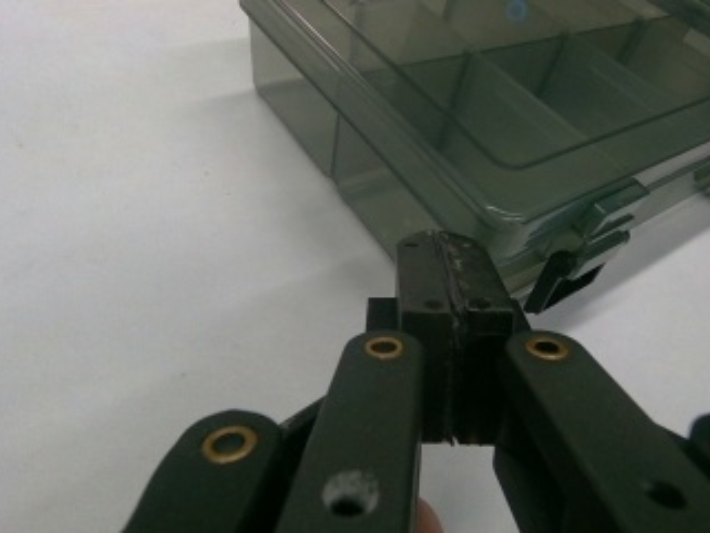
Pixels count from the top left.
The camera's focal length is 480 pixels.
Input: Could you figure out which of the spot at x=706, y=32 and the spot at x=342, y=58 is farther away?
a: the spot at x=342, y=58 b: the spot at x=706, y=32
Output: b
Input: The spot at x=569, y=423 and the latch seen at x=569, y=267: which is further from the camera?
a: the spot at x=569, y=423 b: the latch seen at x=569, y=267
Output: b
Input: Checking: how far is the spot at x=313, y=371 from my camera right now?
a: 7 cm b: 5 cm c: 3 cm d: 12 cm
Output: d
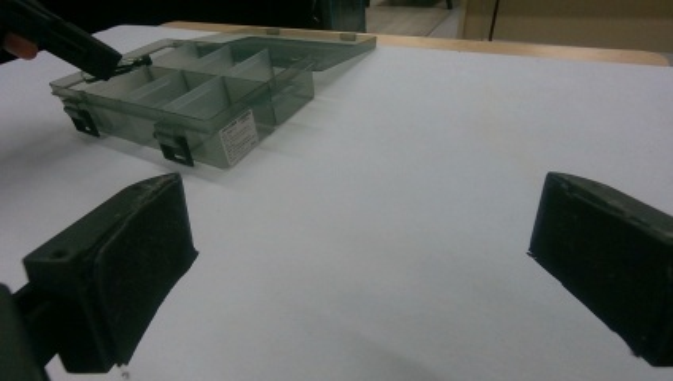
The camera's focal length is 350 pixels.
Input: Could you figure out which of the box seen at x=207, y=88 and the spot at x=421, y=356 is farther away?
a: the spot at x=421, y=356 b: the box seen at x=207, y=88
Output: b
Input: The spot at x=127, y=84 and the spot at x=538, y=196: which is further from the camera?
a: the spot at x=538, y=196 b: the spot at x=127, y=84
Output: b
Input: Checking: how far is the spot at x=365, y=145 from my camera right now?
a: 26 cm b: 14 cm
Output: a
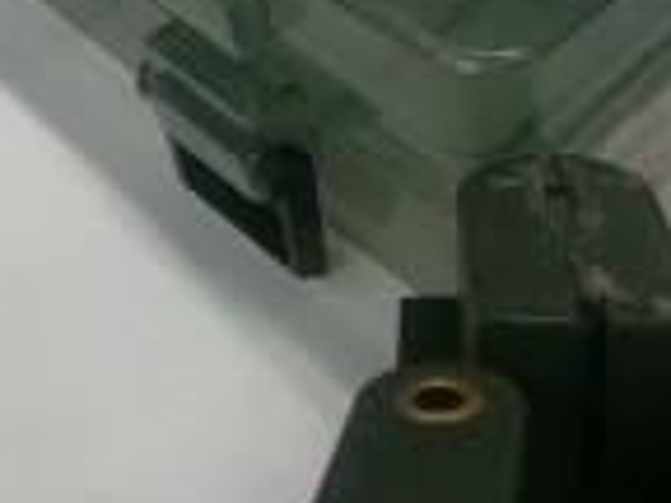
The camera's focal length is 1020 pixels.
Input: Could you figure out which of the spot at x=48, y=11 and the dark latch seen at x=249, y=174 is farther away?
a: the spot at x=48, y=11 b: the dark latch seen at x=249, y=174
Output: a
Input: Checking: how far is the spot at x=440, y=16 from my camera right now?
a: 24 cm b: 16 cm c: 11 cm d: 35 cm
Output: c
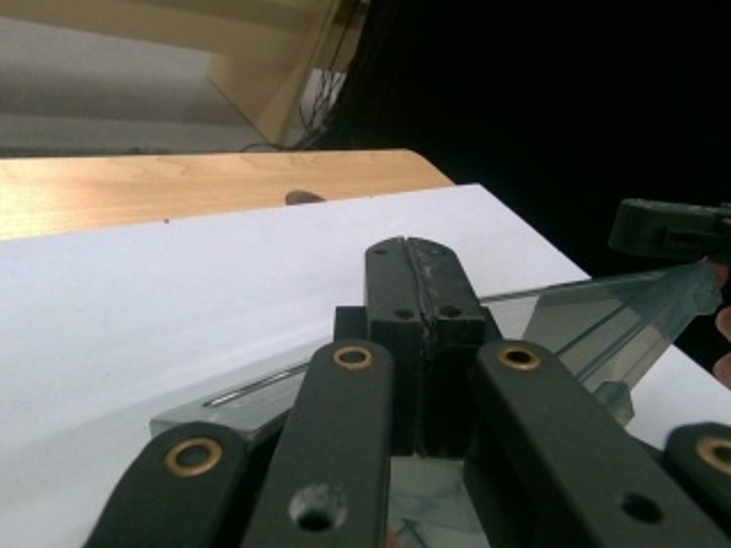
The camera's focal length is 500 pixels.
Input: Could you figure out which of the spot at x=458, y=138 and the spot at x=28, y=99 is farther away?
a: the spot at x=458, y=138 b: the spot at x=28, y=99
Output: b
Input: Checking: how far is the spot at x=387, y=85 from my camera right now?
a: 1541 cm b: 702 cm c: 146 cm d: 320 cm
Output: c
